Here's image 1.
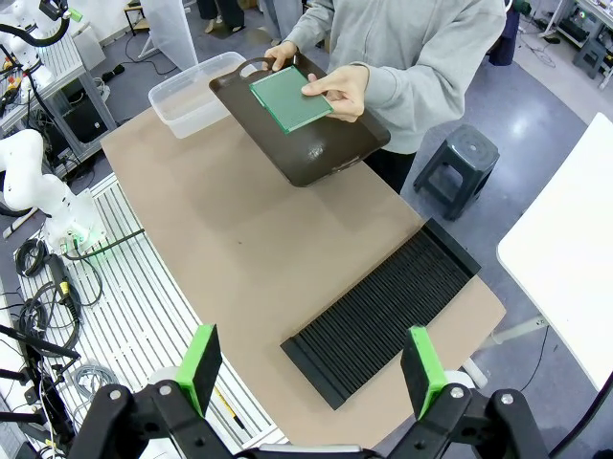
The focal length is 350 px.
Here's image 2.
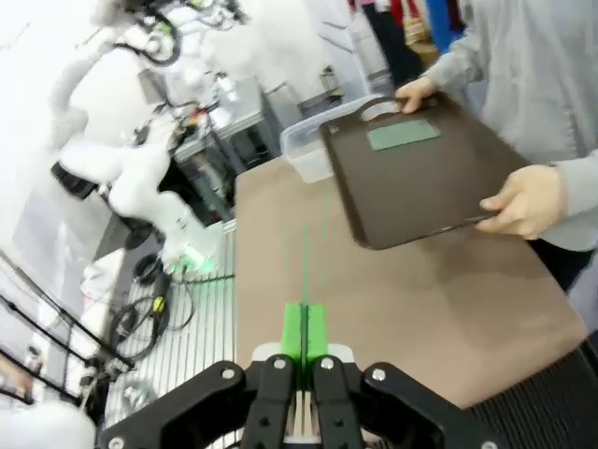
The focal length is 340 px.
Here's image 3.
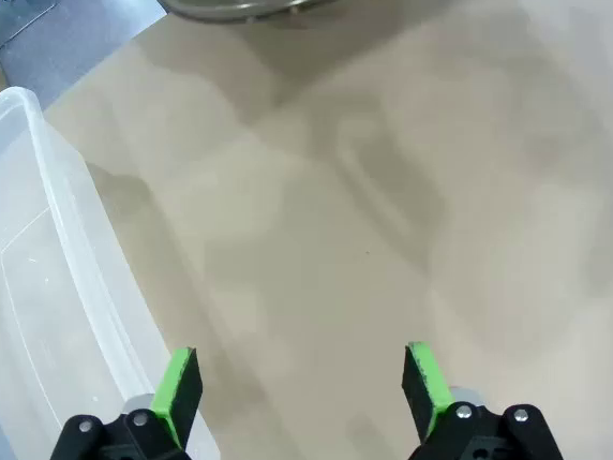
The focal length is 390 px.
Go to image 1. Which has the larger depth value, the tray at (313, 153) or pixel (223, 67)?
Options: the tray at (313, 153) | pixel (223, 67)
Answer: pixel (223, 67)
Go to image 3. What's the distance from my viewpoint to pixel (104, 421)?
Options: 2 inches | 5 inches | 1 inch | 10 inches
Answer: 10 inches
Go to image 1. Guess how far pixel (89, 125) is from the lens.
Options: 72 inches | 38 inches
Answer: 72 inches
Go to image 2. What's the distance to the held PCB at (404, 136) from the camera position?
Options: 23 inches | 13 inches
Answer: 23 inches
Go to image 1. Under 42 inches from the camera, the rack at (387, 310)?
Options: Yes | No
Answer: Yes
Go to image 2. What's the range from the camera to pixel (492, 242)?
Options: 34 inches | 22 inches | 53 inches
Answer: 22 inches
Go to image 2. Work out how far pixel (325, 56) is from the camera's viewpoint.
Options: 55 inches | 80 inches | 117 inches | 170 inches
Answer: 117 inches
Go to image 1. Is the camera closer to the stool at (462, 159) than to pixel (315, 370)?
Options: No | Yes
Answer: No
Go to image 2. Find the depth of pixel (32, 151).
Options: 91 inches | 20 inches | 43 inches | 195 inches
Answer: 91 inches
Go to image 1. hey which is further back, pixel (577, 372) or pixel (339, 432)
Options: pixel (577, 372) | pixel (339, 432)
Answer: pixel (577, 372)
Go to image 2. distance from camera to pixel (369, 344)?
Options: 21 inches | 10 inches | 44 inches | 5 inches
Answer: 21 inches
